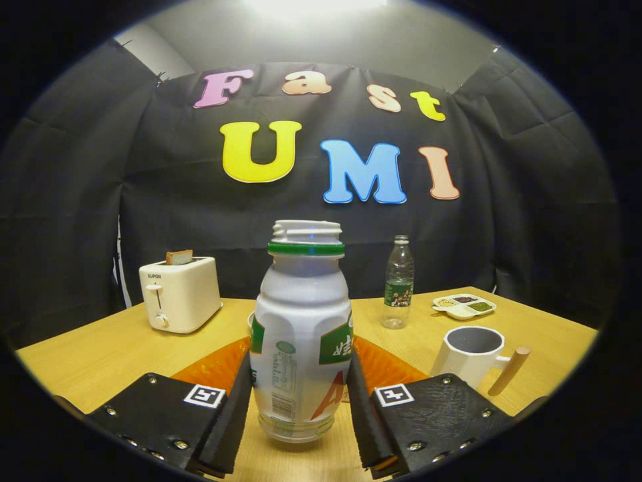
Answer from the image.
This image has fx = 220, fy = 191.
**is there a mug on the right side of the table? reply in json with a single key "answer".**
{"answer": "yes"}

**Estimate the true distance between the surface at (270,228) and the surface at (229,391). Give it in centimeters. Tell me briefly.**
Somewhere around 71.9 cm.

**How far does the white plastic bottle @ (302,347) lie from the point of view of this shot, in centimeters? Tell me briefly.**
Estimated at 8.9 cm.

**i need the depth for the surface at (229,391)
Give it in centimeters. Tell me briefly.**
I'd estimate 6.7 cm.

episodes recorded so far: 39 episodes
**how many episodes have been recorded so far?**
39 episodes have been recorded so far.

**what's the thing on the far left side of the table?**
it's a white toaster with a slice of bread sticking out of the top.

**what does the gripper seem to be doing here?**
grasping a white bottle

**Quick check: how far is the white plastic bottle @ (302,347) from the surface at (460,156), in centimeters? Tell me briefly.**
My estimate is 123.9 cm.

